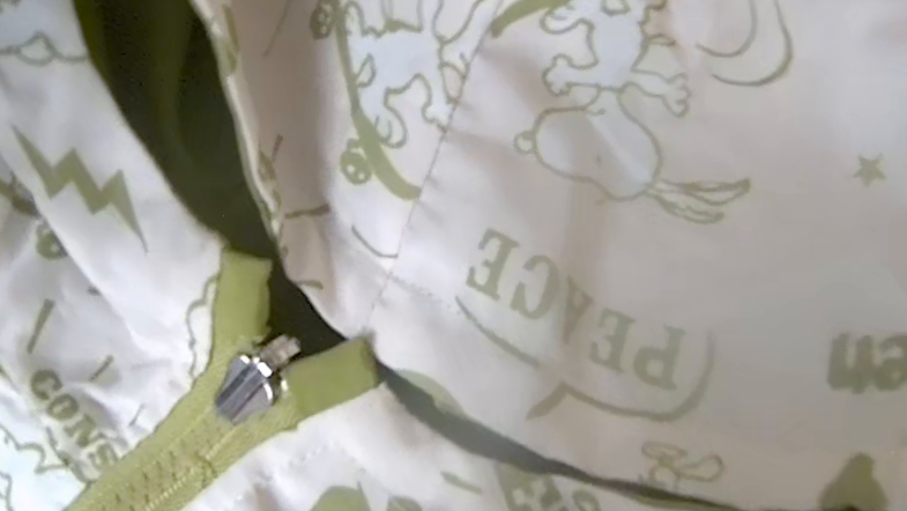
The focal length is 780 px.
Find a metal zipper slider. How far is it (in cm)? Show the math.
Position in the image: (254, 384)
Edges: (236, 422), (273, 337)
Size in the image = sqrt((273 - 236)^2 + (422 - 337)^2) = 93 px
Real size: about 1.8 cm
Distance from the camera = focal length * real size / size in the image = 780 * 1.8 / 93 = 15.1 cm
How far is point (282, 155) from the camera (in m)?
0.16
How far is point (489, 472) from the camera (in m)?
0.15
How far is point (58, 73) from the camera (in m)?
0.14
